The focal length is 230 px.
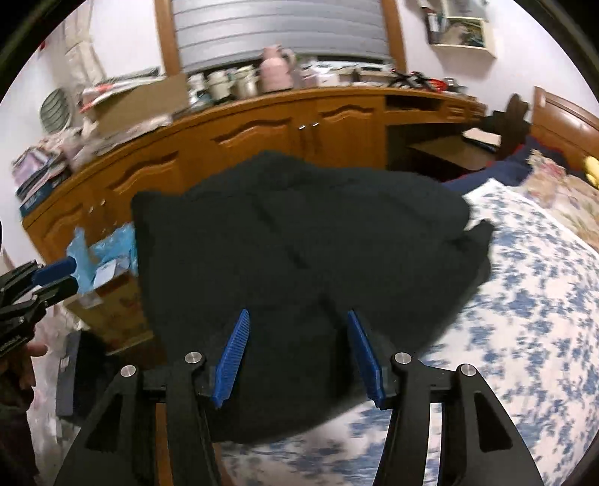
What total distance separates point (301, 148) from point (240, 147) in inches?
8.47

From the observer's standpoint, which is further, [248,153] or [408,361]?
[248,153]

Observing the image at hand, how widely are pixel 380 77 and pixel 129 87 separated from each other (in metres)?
1.230

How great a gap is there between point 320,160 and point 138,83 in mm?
672

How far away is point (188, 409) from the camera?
1.92 inches

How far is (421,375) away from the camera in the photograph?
0.062 metres

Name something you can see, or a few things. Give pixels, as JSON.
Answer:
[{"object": "bulky black garment", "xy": [300, 261]}, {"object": "blue-flowered sheet", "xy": [525, 318]}]

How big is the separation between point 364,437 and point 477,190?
1.678ft

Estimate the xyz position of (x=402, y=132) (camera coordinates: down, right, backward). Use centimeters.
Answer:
(-56.1, 52.8, -101.8)

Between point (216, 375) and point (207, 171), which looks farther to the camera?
point (207, 171)

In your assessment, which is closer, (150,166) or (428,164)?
(150,166)

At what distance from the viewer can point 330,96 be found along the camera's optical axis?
686mm

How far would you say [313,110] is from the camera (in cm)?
69.8

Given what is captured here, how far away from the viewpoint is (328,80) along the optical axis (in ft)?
2.477

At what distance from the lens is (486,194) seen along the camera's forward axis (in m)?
0.384

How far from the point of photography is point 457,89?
1260 millimetres

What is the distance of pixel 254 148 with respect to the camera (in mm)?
689

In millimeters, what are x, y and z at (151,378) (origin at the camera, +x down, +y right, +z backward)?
(50, -54, -63)
